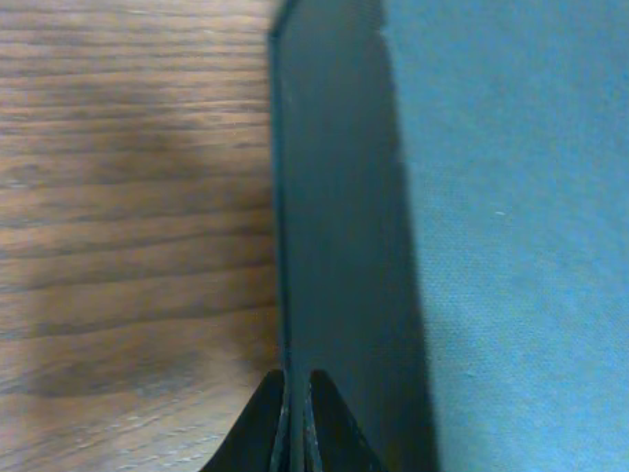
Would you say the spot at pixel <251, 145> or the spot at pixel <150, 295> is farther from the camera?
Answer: The spot at pixel <251, 145>
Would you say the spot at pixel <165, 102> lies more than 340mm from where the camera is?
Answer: No
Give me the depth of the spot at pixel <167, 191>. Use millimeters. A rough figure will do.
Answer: 154mm
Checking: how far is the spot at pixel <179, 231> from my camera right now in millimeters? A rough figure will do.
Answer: 152mm
